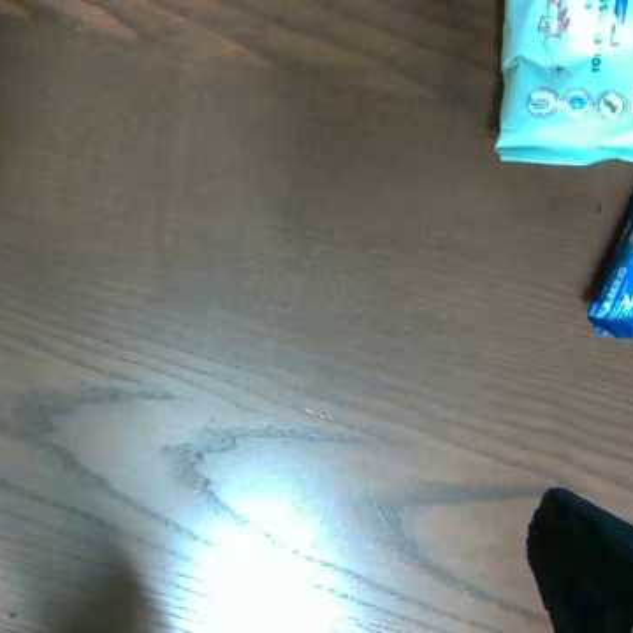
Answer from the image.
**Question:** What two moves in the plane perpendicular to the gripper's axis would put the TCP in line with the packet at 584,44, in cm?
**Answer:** 15.1 to the right; 7.1 up

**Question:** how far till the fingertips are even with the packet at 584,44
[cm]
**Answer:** 21.4

